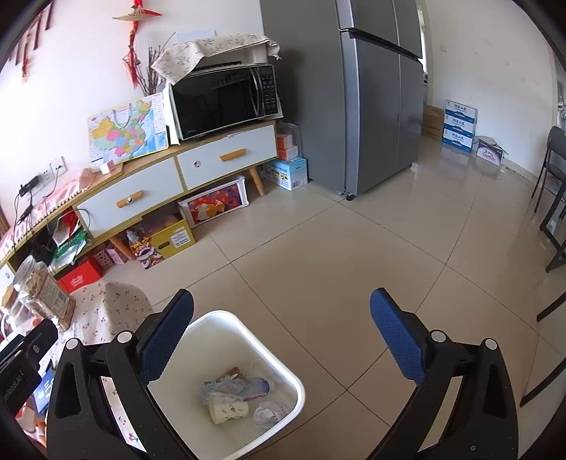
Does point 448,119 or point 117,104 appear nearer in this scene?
point 117,104

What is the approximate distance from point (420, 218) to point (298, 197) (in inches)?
24.57

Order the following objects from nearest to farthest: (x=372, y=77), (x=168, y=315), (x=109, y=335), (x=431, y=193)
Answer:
(x=168, y=315) < (x=109, y=335) < (x=372, y=77) < (x=431, y=193)

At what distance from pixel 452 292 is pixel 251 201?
101.7 cm

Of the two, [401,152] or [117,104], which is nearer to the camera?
[117,104]

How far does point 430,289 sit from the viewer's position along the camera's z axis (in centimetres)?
59.5

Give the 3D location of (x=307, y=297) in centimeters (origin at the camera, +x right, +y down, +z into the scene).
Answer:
(7.5, 20.7, 65.9)

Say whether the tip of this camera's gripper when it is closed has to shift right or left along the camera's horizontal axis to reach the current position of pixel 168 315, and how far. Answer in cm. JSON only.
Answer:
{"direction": "left", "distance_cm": 5.0}

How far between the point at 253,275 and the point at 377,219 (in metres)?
0.593

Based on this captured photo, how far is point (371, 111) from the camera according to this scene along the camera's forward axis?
787 millimetres

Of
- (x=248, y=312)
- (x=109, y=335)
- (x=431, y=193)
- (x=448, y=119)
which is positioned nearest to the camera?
(x=109, y=335)

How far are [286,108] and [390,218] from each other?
30.75 inches

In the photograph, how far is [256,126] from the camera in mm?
903

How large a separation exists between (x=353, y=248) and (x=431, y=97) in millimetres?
2650

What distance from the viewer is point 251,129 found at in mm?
893

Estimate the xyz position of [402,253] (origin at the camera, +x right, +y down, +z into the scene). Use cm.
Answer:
(45.6, 8.5, 74.5)

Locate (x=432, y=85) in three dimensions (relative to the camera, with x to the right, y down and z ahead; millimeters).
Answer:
(1888, -1846, 1795)

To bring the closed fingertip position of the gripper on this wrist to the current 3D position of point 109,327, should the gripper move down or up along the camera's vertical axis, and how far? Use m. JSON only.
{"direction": "down", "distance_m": 0.133}

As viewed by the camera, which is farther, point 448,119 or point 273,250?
point 448,119

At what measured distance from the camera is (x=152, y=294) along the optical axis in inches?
27.47

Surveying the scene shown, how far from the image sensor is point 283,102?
3.409 feet

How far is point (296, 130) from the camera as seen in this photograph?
106.9 cm

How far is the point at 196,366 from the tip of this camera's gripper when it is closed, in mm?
367

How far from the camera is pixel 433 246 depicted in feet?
2.428

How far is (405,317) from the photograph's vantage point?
0.250ft

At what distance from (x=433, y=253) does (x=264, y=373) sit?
74.1 centimetres

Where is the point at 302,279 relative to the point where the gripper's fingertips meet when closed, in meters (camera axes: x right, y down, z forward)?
(0.065, 0.125, 0.584)
